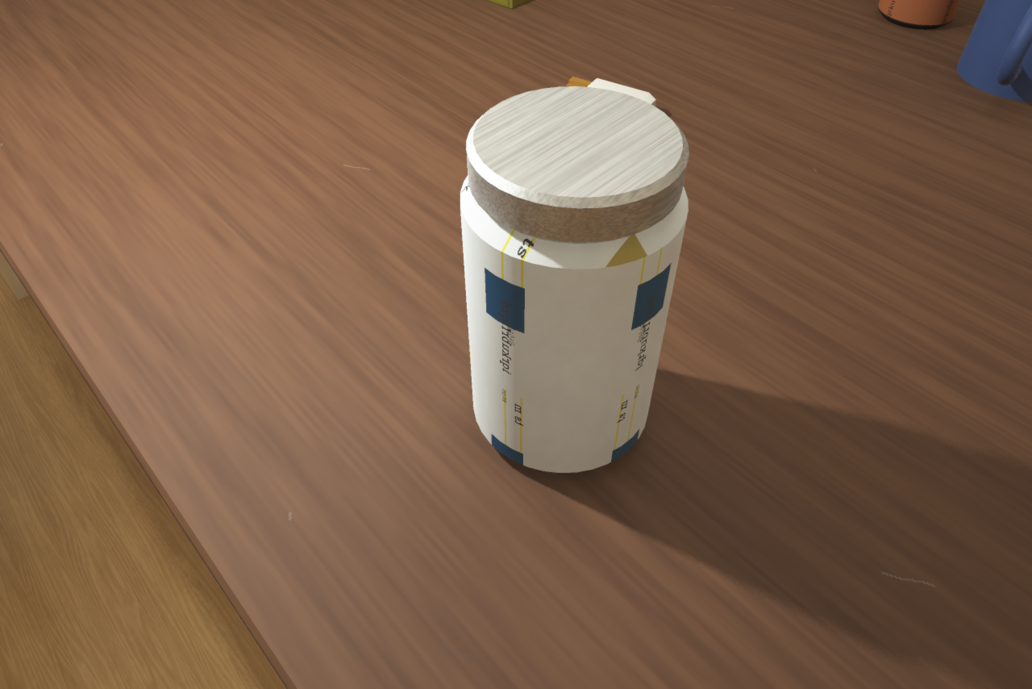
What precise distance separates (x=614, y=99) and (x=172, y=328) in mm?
221

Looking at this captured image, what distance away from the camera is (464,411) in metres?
0.301

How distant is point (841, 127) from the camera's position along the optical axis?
453 millimetres

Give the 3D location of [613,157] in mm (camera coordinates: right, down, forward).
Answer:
(27, -51, 206)

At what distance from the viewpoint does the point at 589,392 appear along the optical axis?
0.793 feet

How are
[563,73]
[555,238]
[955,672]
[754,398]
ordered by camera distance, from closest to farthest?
1. [555,238]
2. [955,672]
3. [754,398]
4. [563,73]

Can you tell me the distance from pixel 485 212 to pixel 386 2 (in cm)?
44.4

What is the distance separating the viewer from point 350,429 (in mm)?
294

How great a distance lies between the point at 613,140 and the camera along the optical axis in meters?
0.212

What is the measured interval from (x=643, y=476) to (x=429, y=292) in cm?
13.4

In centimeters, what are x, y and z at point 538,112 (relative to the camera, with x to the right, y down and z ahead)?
(0.7, -6.9, 22.3)

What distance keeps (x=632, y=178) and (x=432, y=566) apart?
14.4 centimetres

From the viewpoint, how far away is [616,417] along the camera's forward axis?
25.7cm

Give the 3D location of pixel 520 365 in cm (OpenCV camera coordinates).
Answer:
(0.1, 0.7, 23.8)

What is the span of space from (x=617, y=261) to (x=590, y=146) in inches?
1.33

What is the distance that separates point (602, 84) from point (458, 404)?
0.254 metres

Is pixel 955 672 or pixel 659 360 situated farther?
pixel 659 360

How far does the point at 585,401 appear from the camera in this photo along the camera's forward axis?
24.4 centimetres

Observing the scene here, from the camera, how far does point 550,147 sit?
0.687 feet

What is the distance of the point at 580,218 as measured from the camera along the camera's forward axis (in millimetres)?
195

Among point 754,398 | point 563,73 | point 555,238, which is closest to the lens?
point 555,238

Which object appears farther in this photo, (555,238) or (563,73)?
(563,73)
